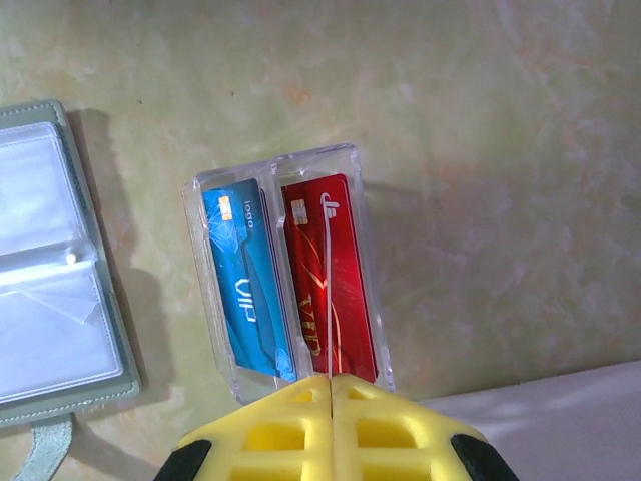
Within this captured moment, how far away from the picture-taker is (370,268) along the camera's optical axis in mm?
154

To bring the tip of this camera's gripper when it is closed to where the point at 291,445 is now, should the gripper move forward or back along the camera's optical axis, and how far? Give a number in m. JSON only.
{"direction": "back", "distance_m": 0.021}

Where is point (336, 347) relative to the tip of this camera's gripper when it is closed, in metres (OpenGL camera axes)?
(0.004, -0.010, -0.077)

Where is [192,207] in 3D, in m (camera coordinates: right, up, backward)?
(-0.069, 0.018, -0.207)

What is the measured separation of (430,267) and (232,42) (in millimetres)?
160

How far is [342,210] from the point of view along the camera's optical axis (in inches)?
6.10

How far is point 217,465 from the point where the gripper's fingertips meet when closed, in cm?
4.0

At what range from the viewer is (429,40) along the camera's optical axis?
8.23 inches

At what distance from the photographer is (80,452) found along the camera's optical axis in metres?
0.21

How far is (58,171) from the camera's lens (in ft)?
0.63

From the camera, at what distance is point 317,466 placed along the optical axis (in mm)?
56

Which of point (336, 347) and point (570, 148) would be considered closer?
point (336, 347)

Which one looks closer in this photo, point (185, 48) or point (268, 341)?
point (268, 341)

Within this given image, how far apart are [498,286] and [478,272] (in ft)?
0.05

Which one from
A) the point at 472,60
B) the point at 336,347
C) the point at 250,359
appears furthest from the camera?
the point at 472,60

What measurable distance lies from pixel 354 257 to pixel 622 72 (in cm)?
19.8

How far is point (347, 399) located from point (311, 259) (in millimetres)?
97

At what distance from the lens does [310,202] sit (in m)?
0.16

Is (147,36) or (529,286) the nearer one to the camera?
(147,36)

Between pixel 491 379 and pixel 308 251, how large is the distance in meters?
0.14

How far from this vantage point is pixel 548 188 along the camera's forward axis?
0.726 ft

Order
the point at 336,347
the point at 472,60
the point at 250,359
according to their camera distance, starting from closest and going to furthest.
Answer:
the point at 336,347 < the point at 250,359 < the point at 472,60

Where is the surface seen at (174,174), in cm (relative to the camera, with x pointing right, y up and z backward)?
(-7.8, 3.5, -20.5)

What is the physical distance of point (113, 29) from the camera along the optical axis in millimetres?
196

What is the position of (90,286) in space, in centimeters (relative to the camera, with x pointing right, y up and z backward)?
(-11.9, -2.3, -19.8)

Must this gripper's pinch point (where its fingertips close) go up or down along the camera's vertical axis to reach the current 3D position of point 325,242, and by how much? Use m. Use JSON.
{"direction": "up", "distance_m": 0.036}

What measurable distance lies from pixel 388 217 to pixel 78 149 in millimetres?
167
